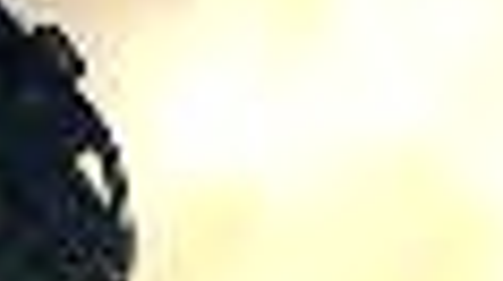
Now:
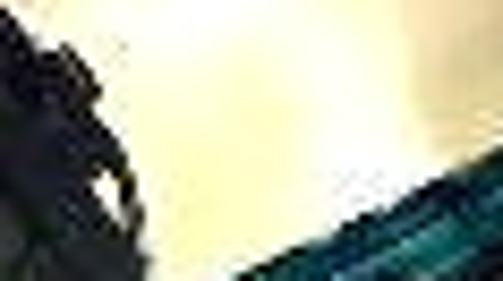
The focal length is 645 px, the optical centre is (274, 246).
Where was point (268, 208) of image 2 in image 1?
out of view
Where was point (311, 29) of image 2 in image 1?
out of view
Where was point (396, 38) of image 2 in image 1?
out of view
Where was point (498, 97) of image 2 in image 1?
out of view
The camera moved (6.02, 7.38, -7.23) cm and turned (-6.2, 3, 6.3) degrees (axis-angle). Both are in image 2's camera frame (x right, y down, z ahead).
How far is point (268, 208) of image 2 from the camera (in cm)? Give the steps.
Match in image 1: out of view, so can't triangulate
Depth ≈ 27.8 cm
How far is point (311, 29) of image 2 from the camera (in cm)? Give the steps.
Match in image 1: out of view, so can't triangulate
Depth ≈ 25.3 cm
